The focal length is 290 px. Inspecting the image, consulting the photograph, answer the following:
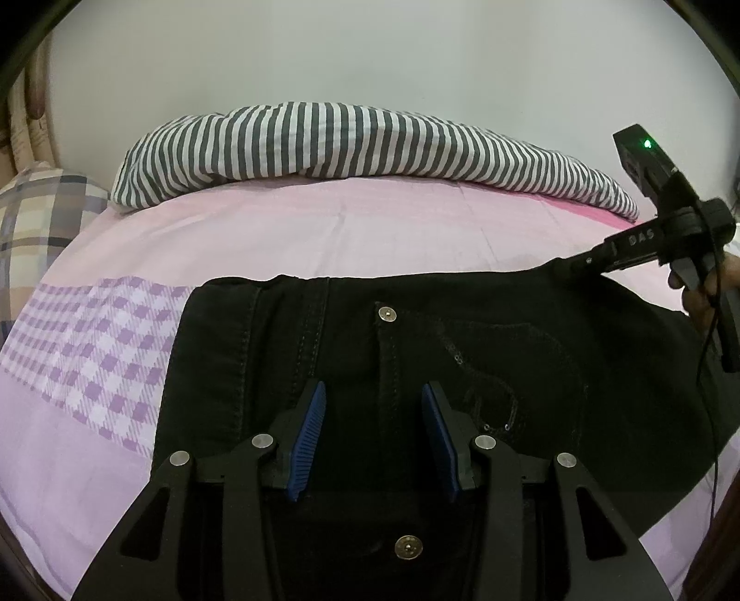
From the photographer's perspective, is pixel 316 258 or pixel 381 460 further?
pixel 316 258

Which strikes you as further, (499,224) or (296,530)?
(499,224)

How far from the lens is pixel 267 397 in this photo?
0.115m

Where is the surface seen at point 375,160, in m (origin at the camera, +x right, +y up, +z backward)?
(0.006, 0.193, -0.328)

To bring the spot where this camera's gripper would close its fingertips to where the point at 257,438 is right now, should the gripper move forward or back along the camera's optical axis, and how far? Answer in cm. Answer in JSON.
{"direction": "back", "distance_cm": 5.5}

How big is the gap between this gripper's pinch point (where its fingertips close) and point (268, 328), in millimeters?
57

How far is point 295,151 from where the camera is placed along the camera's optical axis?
29.6 centimetres

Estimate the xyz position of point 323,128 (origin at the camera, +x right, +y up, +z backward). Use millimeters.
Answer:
(-57, 220, -288)

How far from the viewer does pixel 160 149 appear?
25.9 cm

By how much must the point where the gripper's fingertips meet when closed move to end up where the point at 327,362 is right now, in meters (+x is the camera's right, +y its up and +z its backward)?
(-0.020, 0.011, -0.001)

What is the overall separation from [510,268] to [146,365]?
0.313 metres

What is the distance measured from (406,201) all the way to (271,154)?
0.175m

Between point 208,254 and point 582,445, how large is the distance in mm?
318

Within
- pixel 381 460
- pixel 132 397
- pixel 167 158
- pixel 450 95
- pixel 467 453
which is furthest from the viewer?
pixel 450 95

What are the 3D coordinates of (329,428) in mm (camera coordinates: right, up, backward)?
(-18, -49, -113)

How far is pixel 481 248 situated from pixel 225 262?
0.786 ft

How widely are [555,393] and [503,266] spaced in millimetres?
149

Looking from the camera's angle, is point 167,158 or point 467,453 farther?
point 167,158

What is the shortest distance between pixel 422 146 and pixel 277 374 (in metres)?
0.328

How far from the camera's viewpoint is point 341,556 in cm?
7.5

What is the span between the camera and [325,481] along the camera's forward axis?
0.098m

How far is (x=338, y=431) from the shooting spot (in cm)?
11.3

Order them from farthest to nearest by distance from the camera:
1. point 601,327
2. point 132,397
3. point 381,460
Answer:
1. point 601,327
2. point 132,397
3. point 381,460

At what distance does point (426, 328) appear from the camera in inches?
6.09

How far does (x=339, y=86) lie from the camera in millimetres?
383

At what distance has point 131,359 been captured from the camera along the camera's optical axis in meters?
0.149

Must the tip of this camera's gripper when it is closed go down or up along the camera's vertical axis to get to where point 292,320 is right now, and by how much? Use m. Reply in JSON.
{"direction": "up", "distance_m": 0.030}
